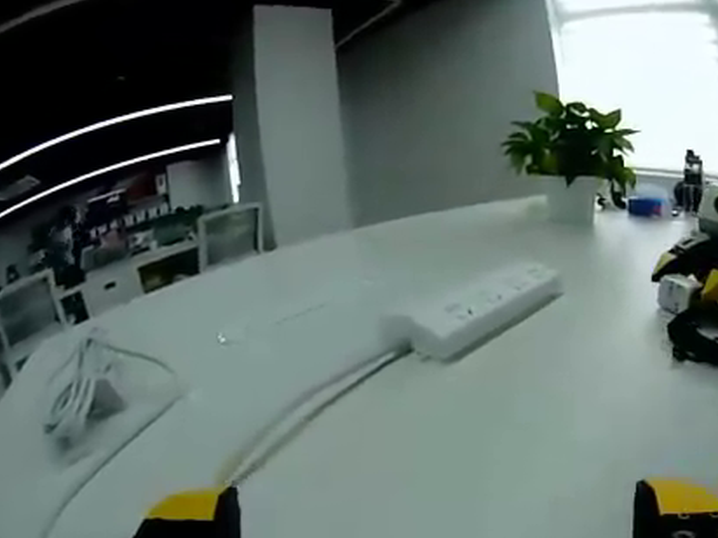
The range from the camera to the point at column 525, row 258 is 0.54 m.
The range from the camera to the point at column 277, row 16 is 2.70 m.
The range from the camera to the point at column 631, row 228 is 0.69 m.
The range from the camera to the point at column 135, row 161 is 4.48 m.
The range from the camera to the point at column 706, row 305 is 0.24 m.
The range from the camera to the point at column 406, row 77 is 3.05 m.
